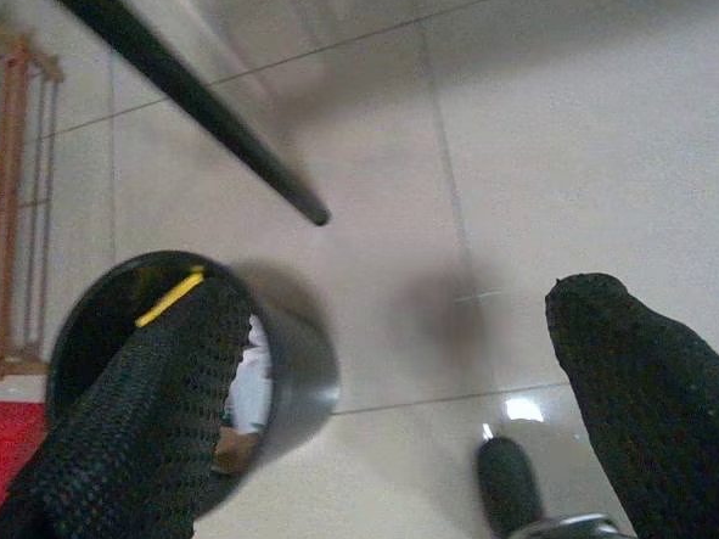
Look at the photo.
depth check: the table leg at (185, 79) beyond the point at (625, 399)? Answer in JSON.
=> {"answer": true}
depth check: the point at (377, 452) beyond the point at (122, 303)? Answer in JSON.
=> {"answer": true}
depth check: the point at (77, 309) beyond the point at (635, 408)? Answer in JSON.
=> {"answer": true}
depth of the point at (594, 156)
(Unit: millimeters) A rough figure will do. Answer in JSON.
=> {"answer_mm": 590}
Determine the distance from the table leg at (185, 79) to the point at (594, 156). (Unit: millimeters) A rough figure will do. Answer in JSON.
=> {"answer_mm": 489}
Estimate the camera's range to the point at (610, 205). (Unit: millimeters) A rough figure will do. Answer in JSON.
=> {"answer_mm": 575}
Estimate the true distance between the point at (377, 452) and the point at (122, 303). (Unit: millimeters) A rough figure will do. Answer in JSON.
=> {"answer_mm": 328}
